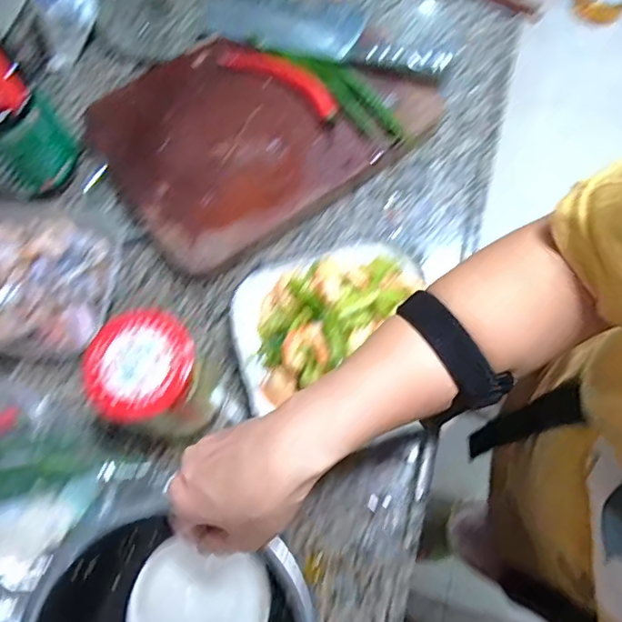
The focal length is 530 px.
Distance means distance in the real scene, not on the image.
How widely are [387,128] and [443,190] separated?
9.4 cm

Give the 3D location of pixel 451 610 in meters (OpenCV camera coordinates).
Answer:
(0.294, 0.627, 1.117)

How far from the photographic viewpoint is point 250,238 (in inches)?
22.98

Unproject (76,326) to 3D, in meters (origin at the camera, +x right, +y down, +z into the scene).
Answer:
(-0.237, 0.016, 0.539)

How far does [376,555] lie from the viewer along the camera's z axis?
48.1cm

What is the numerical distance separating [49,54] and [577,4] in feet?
5.876

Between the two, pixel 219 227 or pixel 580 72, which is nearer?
pixel 219 227

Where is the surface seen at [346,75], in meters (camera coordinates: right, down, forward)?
(0.041, -0.270, 0.611)

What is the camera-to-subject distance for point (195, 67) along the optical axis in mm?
642

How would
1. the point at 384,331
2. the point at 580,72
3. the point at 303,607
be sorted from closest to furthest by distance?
the point at 384,331 < the point at 303,607 < the point at 580,72

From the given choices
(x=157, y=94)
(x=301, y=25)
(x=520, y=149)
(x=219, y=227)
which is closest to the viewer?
(x=219, y=227)

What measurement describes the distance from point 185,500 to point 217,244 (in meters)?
0.319

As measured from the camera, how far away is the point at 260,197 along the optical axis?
59.2 centimetres

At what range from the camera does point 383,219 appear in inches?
23.35

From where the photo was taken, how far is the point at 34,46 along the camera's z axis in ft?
2.177

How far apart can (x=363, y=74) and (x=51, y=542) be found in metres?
0.576

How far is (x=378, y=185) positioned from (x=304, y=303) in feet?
0.605

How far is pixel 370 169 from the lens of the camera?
23.58 inches

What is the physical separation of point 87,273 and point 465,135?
0.456 metres

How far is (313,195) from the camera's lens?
596 millimetres

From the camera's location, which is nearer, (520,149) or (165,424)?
(165,424)

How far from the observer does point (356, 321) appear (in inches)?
19.66

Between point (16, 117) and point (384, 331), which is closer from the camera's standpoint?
point (384, 331)
